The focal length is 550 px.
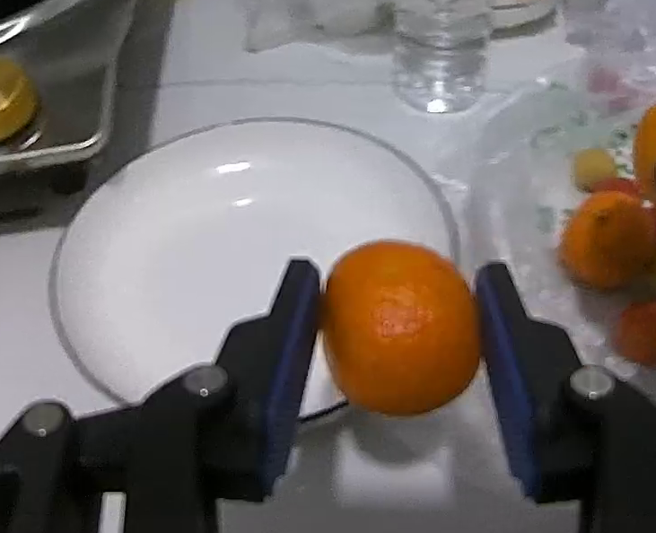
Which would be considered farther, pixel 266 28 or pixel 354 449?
pixel 266 28

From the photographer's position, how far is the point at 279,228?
273 millimetres

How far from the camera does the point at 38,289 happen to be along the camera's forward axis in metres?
0.261

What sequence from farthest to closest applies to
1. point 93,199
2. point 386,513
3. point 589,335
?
1. point 93,199
2. point 589,335
3. point 386,513

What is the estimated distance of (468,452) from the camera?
0.193 metres

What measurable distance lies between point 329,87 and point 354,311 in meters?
0.297

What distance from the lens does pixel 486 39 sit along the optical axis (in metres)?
0.316

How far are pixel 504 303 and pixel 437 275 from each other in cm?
1.5

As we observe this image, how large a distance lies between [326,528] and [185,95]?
30.7 centimetres

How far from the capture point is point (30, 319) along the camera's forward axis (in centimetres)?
24.7

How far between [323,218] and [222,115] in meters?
0.132

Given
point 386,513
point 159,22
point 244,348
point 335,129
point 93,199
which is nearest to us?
point 244,348

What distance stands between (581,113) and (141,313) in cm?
27.0

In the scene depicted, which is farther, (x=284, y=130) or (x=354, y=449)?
(x=284, y=130)

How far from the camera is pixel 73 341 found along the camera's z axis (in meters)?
0.200

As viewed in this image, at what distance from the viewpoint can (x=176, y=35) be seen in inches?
17.66

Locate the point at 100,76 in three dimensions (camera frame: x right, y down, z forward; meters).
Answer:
(-0.120, -0.091, 0.254)

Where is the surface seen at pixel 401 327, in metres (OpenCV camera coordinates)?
(0.014, 0.012, 0.105)

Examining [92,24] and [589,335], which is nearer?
[589,335]

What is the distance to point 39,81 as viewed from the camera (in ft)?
0.834

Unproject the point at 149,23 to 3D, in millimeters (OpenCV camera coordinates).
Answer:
(-177, -221, 469)

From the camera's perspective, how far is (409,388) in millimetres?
106

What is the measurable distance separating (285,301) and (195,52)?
0.379 metres
